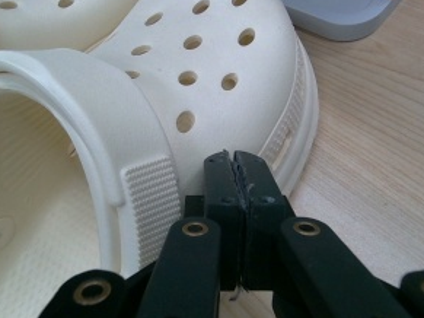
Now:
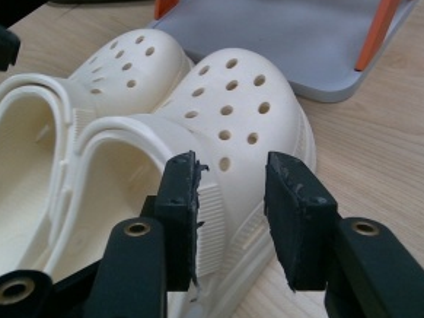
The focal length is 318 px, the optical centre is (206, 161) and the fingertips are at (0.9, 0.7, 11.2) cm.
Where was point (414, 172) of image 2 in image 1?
out of view
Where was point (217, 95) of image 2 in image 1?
[180, 21]
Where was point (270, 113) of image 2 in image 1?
[255, 44]
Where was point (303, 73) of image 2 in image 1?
out of view
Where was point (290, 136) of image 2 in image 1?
[284, 76]
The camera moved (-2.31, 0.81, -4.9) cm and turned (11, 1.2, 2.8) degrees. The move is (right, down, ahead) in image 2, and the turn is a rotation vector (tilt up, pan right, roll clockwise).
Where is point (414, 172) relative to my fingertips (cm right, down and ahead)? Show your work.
Match in image 1: out of view, so can't triangulate
Depth by eye ≈ 20.4 cm
Right of the camera ≈ 13.5 cm
Down from the camera ≈ 0.7 cm
From the fingertips = (right, down, depth) - fingertips = (13.5, 0.7, 20.4) - (0.9, 0.7, 11.2) = (12.6, 0.0, 9.2) cm
Between the fingers? no
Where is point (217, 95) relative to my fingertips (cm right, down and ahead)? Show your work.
Match in image 1: (180, 21)
Lens distortion: small
Without the rotation = (180, 21) rotated by (-11, -1.2, -2.8) degrees = (170, 90)
Parallax in x = 170 - 217 = -47 px
Pixels from centre = 170 - 206 = -36 px
Depth = (focal length * move right - pixels from centre * move ahead) / parallax = (318 * (-2.31) - (-36) * (-4.9)) / (-47) = (-734.58 - 176.4) / (-47) = -910.98 / (-47) = 19.4 cm
Right of the camera = (x - centre x) * depth / focal length = (217 - 206) * 19.4 / 318 = 0.7 cm
Down from the camera = (y - centre y) * depth / focal length = (95 - 161) * 19.4 / 318 = -4.0 cm
From the fingertips = (right, down, depth) - fingertips = (0.7, -4.0, 19.4) - (0.9, 0.7, 11.2) = (-0.2, -4.7, 8.2) cm
Between the fingers? no
